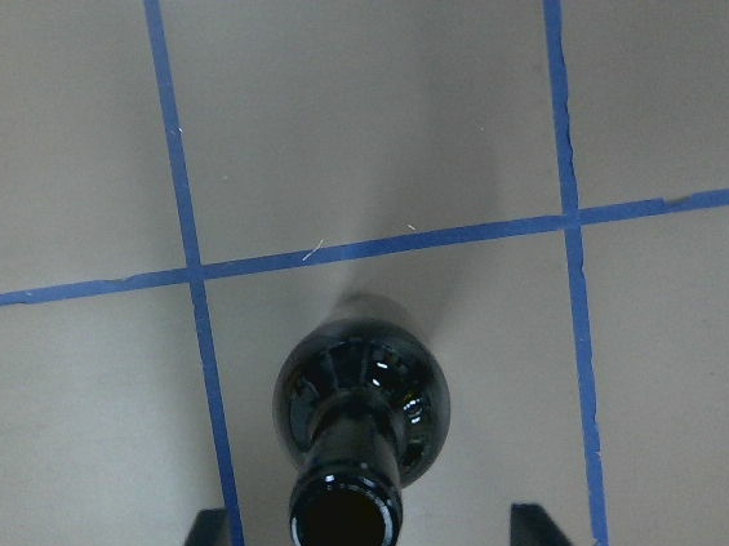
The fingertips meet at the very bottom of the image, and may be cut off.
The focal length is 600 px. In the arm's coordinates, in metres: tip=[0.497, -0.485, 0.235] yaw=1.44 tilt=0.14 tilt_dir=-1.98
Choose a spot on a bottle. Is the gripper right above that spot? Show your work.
Bottle: at (361, 394)
Going straight down, the gripper lands at: (368, 530)
Error right in the picture ≈ -0.005 m
Error up in the picture ≈ 0.027 m
Picture right, in the arm's axes = (cos(yaw), sin(yaw)) = (cos(1.44), sin(1.44)) = (0.130, 0.991)
Picture up, in the arm's axes = (-sin(yaw), cos(yaw)) = (-0.991, 0.130)
Move = error right × picture right + error up × picture up = -0.005 × (0.130, 0.991) + 0.027 × (-0.991, 0.130) = (-0.027, -0.001) m
New position = tip + move = (0.497, -0.485) + (-0.027, -0.001) = (0.470, -0.486) m
Length of the move = √((-0.027)² + (-0.001)²) = 0.027 m
Lined up (within 0.02 m)? 0.027 ≥ 0.02, so no
